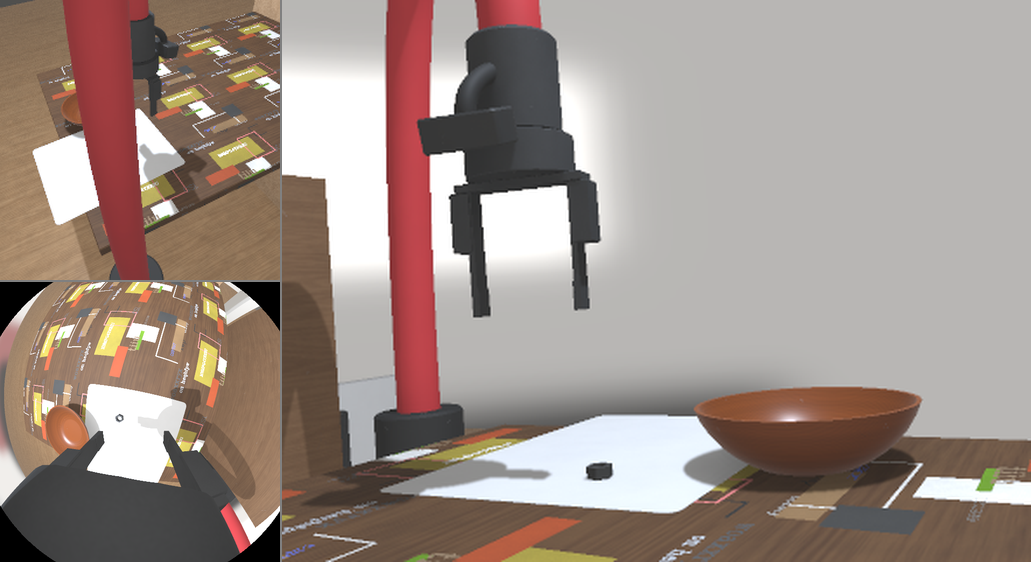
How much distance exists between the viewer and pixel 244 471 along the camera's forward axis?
226 millimetres

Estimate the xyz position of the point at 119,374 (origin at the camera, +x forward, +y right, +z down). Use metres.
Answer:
(0.202, -0.044, -0.103)

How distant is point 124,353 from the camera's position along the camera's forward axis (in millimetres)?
188

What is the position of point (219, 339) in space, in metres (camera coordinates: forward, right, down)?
(0.157, 0.222, -0.234)

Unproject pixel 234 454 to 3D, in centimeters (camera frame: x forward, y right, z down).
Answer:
(31.3, 43.6, 15.0)

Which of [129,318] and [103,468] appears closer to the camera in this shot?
[129,318]

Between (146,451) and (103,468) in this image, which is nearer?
(146,451)

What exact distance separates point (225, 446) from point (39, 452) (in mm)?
2948

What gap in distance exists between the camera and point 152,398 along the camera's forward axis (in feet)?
0.709

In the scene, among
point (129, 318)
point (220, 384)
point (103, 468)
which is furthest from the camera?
point (103, 468)

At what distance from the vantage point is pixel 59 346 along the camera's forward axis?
0.565ft

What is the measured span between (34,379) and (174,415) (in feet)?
1.523

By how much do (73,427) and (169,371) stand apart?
27.4 centimetres

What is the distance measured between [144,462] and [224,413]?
20.62 inches

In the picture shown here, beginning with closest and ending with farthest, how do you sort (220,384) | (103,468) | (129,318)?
(129,318), (220,384), (103,468)

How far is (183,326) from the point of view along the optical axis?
6.24 inches

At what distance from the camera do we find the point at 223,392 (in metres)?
0.461

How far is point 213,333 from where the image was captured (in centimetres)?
15.4

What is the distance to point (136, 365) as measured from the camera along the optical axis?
0.197 m

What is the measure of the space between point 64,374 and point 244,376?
0.748 m

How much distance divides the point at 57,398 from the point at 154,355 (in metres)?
0.274

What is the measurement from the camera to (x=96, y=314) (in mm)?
148
